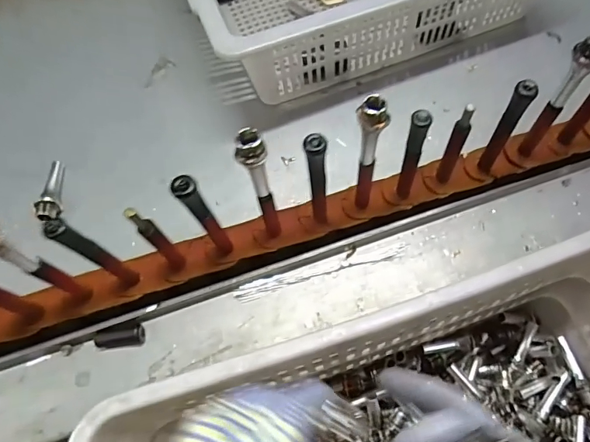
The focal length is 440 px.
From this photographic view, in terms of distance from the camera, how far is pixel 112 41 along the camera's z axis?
0.70m

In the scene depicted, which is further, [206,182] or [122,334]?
[206,182]

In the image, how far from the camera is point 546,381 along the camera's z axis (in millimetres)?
529

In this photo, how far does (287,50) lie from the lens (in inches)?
21.06

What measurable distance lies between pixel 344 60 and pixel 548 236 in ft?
1.12

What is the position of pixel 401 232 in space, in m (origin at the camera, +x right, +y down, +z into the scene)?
(0.126, 0.013, 0.507)

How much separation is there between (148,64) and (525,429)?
0.71m

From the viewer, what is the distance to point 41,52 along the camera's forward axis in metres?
0.70

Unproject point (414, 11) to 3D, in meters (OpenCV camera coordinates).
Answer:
(0.157, -0.273, 0.561)

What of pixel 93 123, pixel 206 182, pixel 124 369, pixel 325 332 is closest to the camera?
pixel 325 332

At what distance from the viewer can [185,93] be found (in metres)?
0.65

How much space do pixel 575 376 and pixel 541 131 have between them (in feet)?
1.01

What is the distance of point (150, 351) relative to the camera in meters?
0.48

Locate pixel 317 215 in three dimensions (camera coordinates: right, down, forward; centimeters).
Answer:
(2.5, -0.6, 48.2)

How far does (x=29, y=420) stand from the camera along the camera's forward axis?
1.503 ft

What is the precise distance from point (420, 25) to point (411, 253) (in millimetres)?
320

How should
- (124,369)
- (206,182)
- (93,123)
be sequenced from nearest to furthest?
(124,369) → (206,182) → (93,123)

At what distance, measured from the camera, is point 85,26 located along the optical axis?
71.8 centimetres

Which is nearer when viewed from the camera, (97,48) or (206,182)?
(206,182)

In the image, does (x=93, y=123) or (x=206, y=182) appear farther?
(x=93, y=123)

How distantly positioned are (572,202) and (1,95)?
0.80 metres

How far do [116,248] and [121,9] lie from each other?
0.42m

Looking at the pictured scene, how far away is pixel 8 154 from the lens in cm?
63.9
